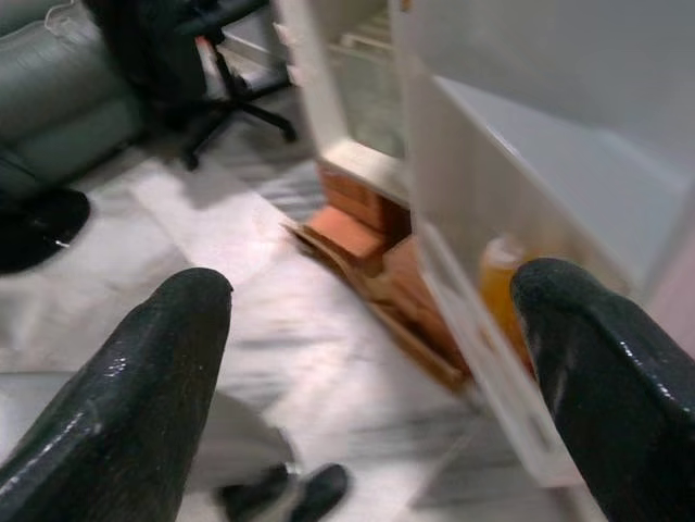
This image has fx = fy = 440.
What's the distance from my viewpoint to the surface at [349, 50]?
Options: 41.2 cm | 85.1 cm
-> 85.1 cm
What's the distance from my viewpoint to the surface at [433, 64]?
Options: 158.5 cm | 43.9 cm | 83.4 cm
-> 43.9 cm
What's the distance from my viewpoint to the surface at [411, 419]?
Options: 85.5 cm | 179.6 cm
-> 85.5 cm
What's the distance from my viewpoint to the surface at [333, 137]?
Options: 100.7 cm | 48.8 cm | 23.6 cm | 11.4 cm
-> 100.7 cm
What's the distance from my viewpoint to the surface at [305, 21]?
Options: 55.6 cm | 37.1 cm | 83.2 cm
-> 83.2 cm
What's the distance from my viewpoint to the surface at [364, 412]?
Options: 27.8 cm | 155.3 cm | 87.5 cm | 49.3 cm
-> 87.5 cm
